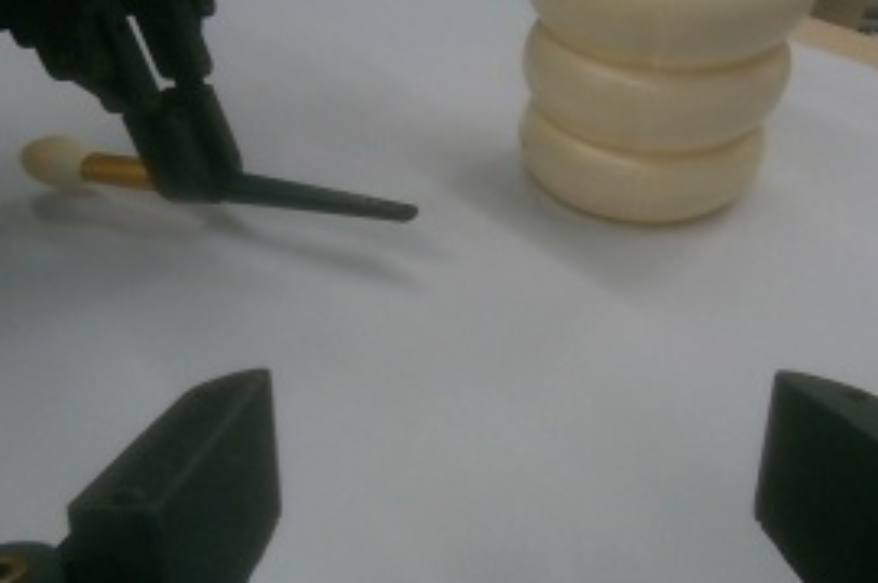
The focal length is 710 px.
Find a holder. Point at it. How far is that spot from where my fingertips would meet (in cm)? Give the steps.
Where the fingertips would meet: at (508, 404), depth: about 11.2 cm
Holder: at (656, 105), depth: about 24.7 cm
Forward = object depth - fingertip depth = 24.7 - 11.2 = 13.5 cm
Right of the fingertips: about 6.3 cm
Down from the fingertips: about -9.7 cm
Total distance = sqrt(forward^2 + right^2 + down^2) = sqrt(13.5^2 + 6.3^2 + (-9.7)^2) = 17.8 cm
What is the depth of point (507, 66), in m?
0.394
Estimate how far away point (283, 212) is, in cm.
30.1
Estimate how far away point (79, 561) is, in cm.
6.6
